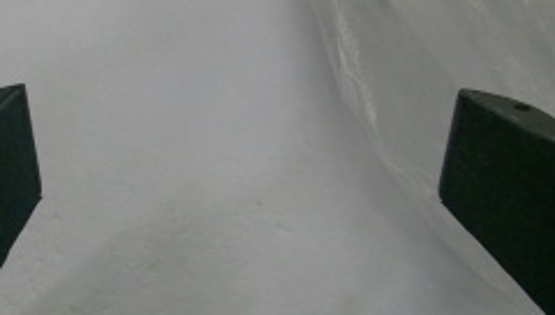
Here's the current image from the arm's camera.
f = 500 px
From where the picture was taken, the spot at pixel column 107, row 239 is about 132 mm away.
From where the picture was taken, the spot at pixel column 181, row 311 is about 126 mm away.
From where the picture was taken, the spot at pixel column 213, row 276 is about 132 mm away.
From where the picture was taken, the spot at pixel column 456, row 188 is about 108 mm away.
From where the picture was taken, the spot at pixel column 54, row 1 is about 166 mm away.
